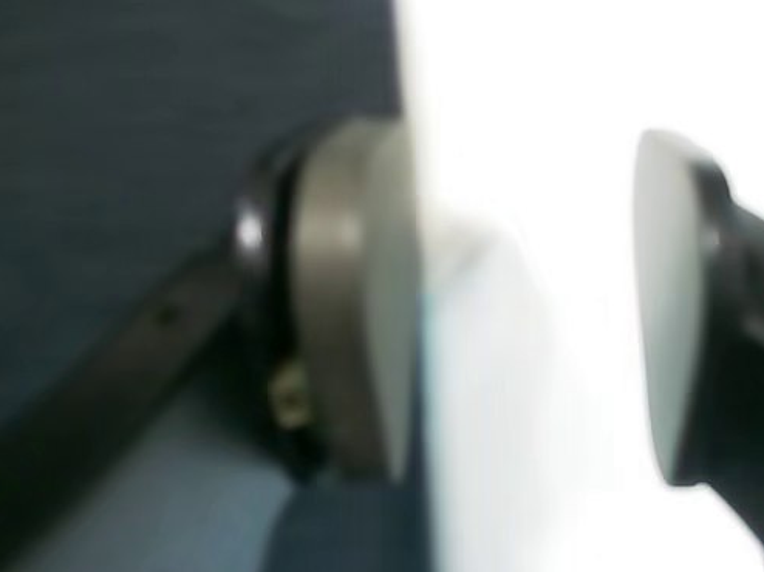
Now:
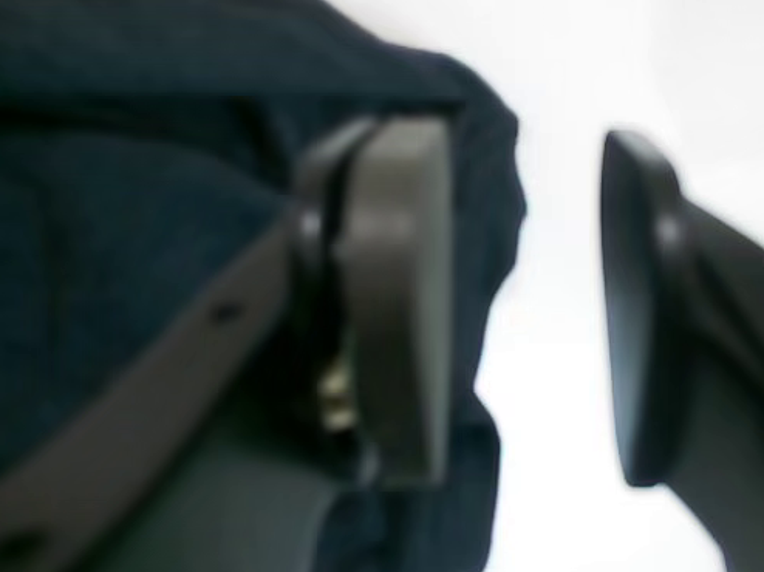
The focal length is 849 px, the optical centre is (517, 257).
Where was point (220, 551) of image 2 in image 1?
on the gripper
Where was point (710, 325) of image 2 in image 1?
on the gripper
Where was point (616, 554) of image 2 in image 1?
out of view
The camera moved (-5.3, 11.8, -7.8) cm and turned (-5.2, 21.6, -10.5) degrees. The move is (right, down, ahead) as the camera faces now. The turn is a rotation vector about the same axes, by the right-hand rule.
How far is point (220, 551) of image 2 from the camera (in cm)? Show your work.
In image 1: it moves with the camera, so can't triangulate
Depth by eye ≈ 7.3 cm
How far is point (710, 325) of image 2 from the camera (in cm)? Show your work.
In image 1: it moves with the camera, so can't triangulate
Depth by eye ≈ 8.3 cm
